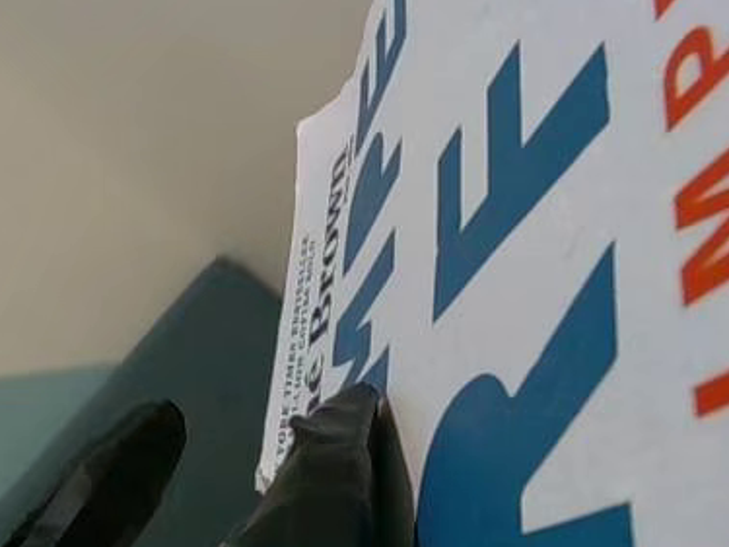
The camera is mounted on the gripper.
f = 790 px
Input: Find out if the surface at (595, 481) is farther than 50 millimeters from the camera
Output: Yes
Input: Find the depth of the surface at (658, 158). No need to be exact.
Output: Approx. 66 millimeters
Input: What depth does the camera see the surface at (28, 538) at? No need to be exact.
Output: Approx. 227 millimeters
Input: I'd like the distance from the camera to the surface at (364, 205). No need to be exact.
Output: Approx. 149 millimeters
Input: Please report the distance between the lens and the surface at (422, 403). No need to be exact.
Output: Approx. 94 millimeters
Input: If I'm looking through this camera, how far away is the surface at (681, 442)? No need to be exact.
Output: Approx. 53 millimeters
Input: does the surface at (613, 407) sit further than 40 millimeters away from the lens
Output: Yes
